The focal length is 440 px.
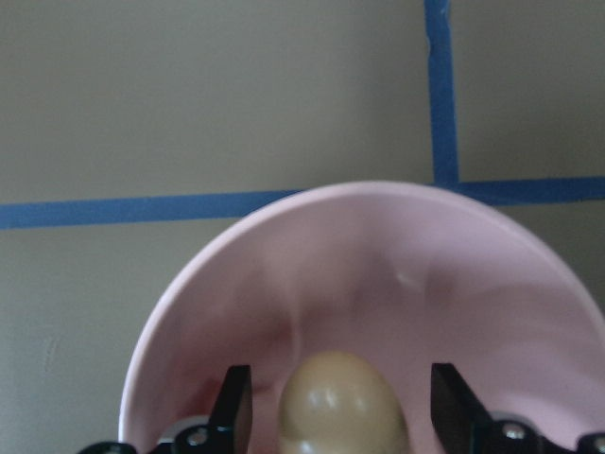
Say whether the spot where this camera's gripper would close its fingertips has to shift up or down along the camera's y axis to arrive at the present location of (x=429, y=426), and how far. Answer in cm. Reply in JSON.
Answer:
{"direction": "down", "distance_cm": 1.8}

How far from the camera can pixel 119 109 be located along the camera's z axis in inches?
6.83

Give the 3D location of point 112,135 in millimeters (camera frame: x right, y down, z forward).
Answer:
(-77, -36, 173)

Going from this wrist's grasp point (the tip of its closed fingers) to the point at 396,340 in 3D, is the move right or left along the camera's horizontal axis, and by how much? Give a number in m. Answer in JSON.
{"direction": "right", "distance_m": 0.024}

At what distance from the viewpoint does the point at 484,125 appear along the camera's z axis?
0.174 m

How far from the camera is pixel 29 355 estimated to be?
0.564 ft

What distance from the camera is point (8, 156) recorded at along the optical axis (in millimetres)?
171

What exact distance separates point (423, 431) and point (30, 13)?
22.3 cm

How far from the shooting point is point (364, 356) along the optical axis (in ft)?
0.572

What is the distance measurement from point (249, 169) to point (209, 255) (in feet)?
0.133

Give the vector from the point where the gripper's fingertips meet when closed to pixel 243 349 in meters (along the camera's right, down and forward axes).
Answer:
(-0.037, -0.010, 0.011)

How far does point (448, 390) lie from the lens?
13.2cm

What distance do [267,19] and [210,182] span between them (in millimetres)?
68

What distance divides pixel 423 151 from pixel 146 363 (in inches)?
5.09

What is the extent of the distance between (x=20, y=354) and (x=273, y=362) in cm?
10.0

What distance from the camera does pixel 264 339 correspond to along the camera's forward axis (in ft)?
0.569

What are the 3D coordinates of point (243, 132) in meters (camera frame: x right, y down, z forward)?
(-0.025, -0.037, 0.174)

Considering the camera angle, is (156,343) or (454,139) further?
(454,139)

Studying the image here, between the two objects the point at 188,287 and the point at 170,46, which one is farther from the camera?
the point at 170,46

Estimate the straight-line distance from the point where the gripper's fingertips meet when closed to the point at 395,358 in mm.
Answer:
28

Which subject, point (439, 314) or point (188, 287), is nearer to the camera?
point (188, 287)

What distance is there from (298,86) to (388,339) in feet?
0.351

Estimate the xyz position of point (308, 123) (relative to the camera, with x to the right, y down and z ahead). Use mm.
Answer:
(1, -41, 174)

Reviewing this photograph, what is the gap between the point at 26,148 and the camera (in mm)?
172

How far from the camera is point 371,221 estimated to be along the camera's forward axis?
158 millimetres
